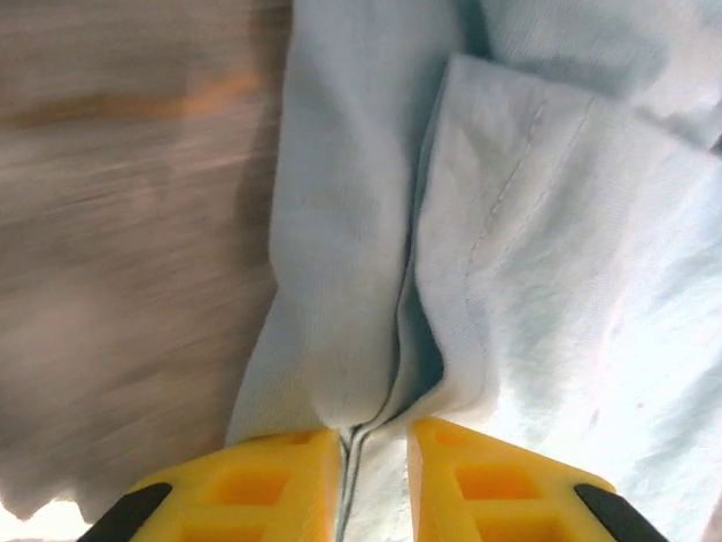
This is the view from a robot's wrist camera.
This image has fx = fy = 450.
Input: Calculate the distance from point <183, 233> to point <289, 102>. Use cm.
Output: Around 2.4 cm.
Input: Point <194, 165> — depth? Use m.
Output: The camera is 0.061 m from point <194, 165>.
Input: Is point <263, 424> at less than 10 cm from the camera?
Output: yes
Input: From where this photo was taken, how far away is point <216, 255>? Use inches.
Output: 2.6 in.
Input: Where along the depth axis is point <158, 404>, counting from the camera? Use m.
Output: Maybe 0.070 m.
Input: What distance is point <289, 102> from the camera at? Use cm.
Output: 6.4 cm, roughly.
